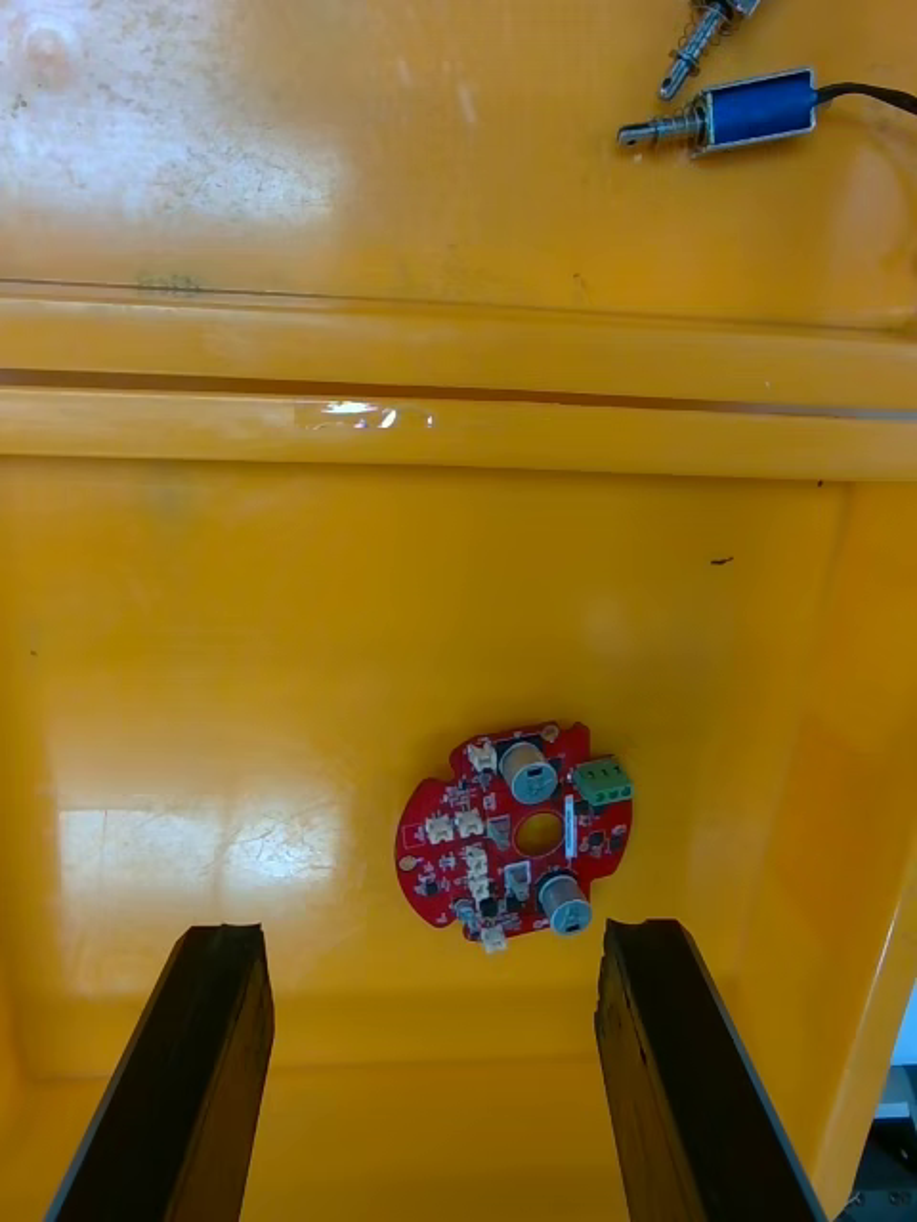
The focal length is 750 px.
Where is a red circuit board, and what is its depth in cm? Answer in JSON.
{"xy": [444, 846], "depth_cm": 26.4}
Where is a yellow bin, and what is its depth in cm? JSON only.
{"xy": [310, 413], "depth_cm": 18.0}
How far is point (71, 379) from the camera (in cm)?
17.5
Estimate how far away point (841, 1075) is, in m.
0.254
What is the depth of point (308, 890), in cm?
28.5
